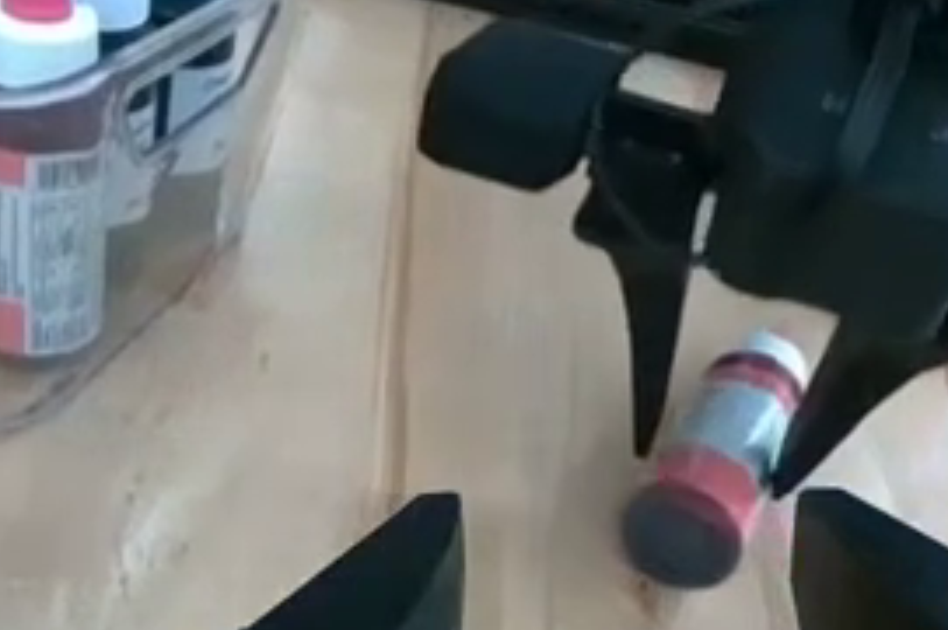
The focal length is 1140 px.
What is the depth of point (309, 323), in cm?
35.8
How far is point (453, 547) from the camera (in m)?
0.096
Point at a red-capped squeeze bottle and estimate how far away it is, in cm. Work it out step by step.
Position in the image: (697, 505)
Edge pixels: (670, 435), (764, 482)
Apparent size = sqrt((764 - 670)**2 + (482 - 435)**2) = 105 px
True size ~ 2.8 cm
Distance from the camera = focal length * true size / apparent size = 1140 * 2.8 / 105 = 30.4 cm
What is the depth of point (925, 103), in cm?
22.3
